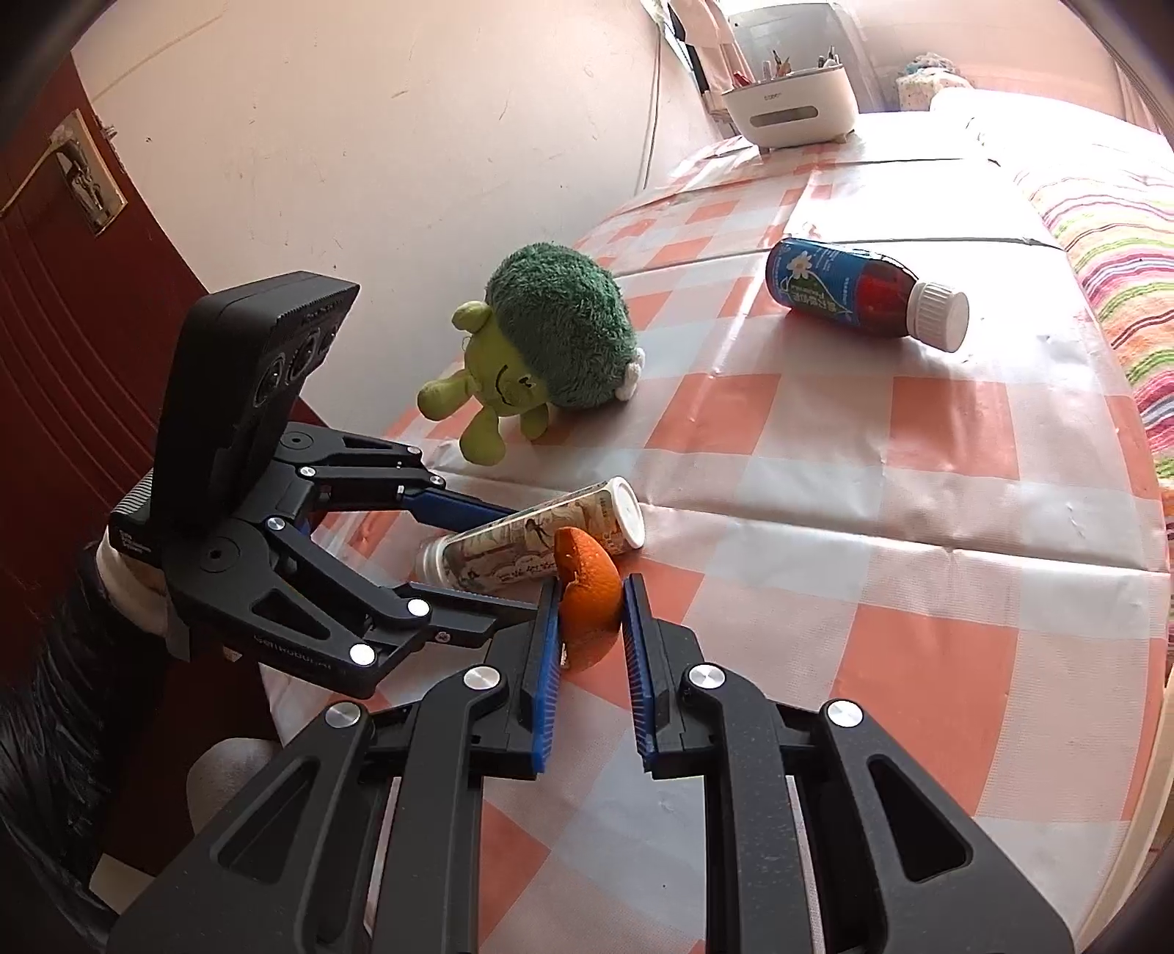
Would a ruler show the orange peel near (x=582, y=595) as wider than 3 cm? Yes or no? no
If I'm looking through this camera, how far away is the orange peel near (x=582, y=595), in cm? 10.5
